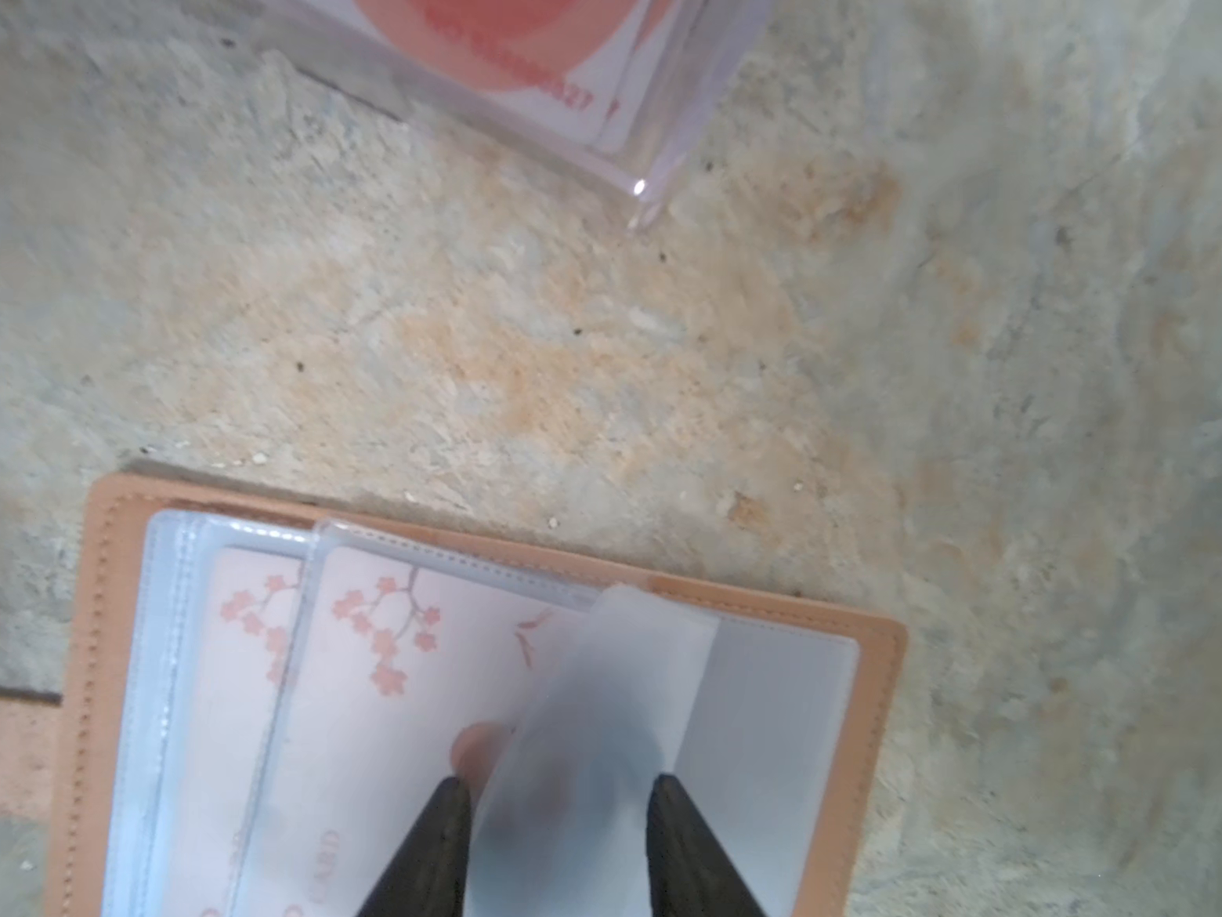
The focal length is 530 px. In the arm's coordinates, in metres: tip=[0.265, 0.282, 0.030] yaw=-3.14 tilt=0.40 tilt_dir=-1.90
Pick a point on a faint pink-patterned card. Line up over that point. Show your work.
Faint pink-patterned card: pixel (256, 579)
Spot straight below the gripper: (546, 746)
Offset right in the image ~ -0.056 m
Offset up in the image ~ 0.035 m
Image right, in the arm's axes = (cos(yaw), sin(yaw)) = (cos(-3.14), sin(-3.14)) = (-1.000, -0.002)
Image up, in the arm's axes = (-sin(yaw), cos(yaw)) = (0.002, -1.000)
Move = offset right * image right + offset up * image up = -0.056 * (-1.000, -0.002) + 0.035 * (0.002, -1.000) = (0.056, -0.035) m
Goal = tip + move = (0.265, 0.282) + (0.056, -0.035) = (0.321, 0.247) m
Distance to move = sqrt(0.056**2 + (-0.035)**2) = 0.066 m
Already lined up (within 0.02 m)? 0.066 >= 0.02, so no
